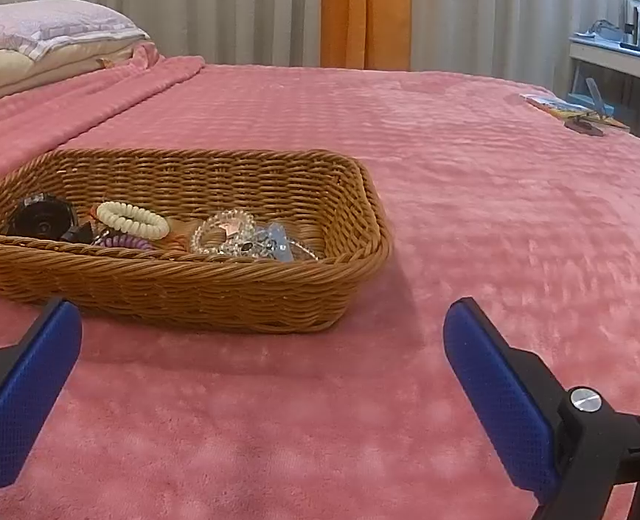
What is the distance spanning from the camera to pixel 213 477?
0.175 meters

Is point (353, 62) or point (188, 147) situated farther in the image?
point (353, 62)

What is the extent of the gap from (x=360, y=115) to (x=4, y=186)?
0.614 meters

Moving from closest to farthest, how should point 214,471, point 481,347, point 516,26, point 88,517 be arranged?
point 481,347 → point 88,517 → point 214,471 → point 516,26

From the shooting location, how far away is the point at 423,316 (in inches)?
11.06

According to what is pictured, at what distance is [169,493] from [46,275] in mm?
149

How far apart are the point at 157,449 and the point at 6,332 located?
135mm

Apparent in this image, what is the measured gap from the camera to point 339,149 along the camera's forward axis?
1.899ft

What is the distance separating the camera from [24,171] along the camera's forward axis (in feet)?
1.027

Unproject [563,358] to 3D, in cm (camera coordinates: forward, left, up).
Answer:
(24.3, -14.7, -6.4)

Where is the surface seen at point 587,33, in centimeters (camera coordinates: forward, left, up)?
(169.2, -131.3, 98.8)

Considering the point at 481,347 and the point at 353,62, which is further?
the point at 353,62

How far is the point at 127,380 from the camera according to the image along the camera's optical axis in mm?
218

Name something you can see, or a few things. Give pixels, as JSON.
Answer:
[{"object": "purple coil tie", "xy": [124, 242]}]

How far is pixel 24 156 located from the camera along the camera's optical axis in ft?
1.551

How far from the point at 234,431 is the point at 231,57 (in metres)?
1.995

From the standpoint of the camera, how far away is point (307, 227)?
0.366m

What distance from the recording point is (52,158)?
0.353m
